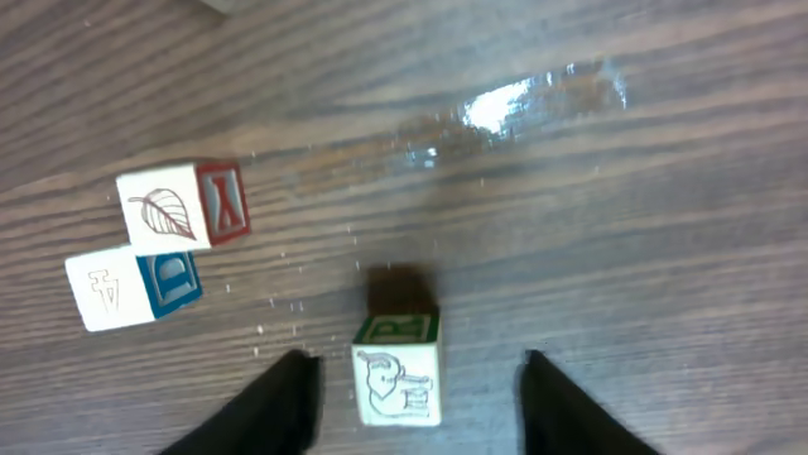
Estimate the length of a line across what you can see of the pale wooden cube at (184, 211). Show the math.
Physical size ~ 2.8 cm
Edges: (177, 166), (190, 249)
Size in the image = sqrt((190 - 177)**2 + (249 - 166)**2) = 84 px
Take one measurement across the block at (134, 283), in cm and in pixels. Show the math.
Physical size ~ 2.9 cm
Edges: (126, 246), (143, 322)
Size in the image = sqrt((143 - 126)**2 + (322 - 246)**2) = 78 px
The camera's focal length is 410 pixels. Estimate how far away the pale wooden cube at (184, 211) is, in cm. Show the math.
Depth = focal length * physical size / size in the image = 410 * 2.8 / 84 = 13.7 cm
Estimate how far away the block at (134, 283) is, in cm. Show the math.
Depth = focal length * physical size / size in the image = 410 * 2.9 / 78 = 15.2 cm
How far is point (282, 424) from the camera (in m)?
0.08
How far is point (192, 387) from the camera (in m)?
0.19
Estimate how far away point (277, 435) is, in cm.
7.6
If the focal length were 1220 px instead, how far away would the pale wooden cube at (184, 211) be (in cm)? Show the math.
Depth = focal length * physical size / size in the image = 1220 * 2.8 / 84 = 40.7 cm
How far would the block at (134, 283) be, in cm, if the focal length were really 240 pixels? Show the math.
Depth = focal length * physical size / size in the image = 240 * 2.9 / 78 = 8.9 cm
